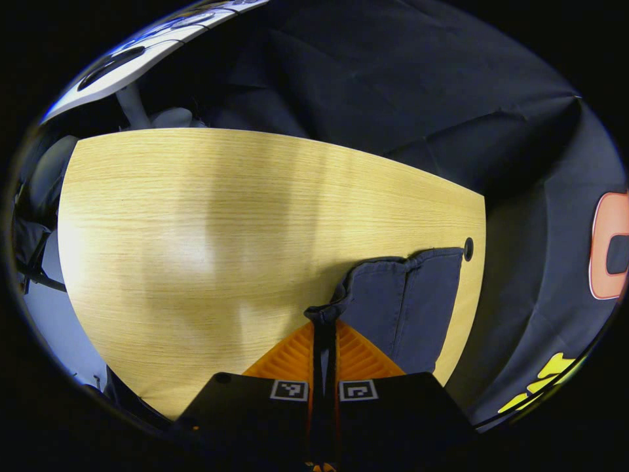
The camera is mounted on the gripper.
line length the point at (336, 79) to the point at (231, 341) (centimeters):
69.5
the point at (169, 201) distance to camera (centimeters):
14.4
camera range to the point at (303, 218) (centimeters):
20.2
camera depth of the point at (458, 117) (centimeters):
35.2
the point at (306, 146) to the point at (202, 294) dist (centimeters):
19.0
